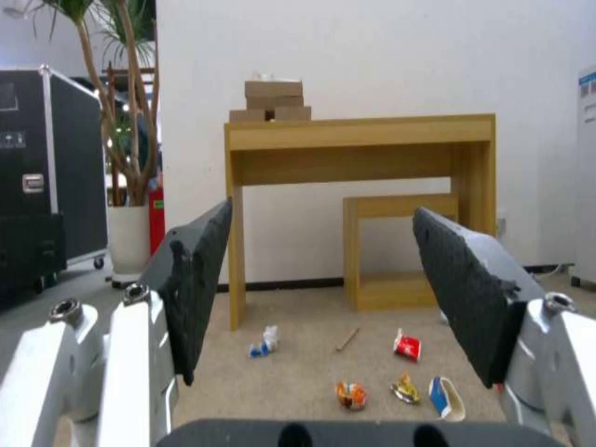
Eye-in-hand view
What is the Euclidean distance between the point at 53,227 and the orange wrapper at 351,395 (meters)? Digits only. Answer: 2.28
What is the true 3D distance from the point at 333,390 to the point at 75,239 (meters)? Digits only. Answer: 2.52
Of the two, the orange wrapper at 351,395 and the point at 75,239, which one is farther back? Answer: point at 75,239
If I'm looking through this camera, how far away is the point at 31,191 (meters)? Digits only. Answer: 2.30
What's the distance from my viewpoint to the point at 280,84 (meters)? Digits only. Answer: 1.48
